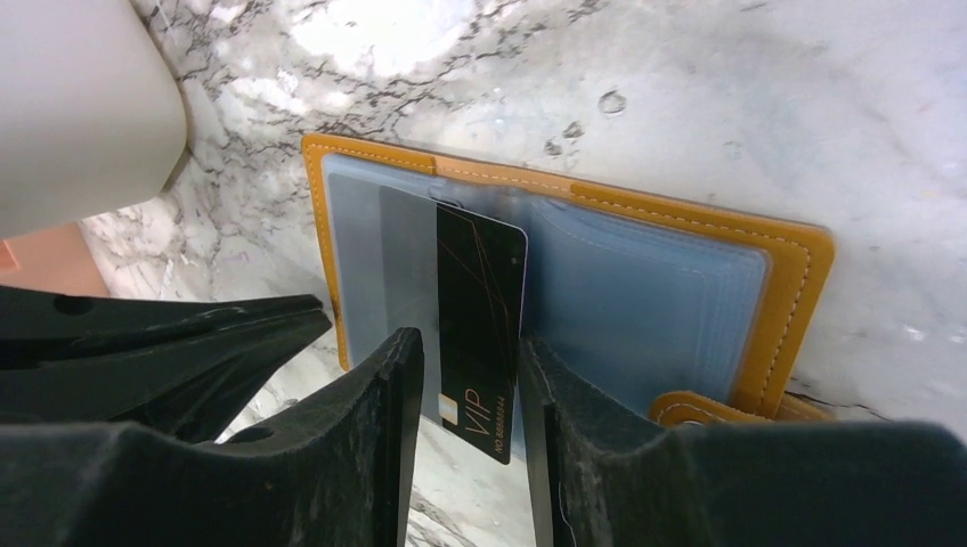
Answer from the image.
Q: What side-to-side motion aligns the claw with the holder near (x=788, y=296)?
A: 0.071 meters to the right
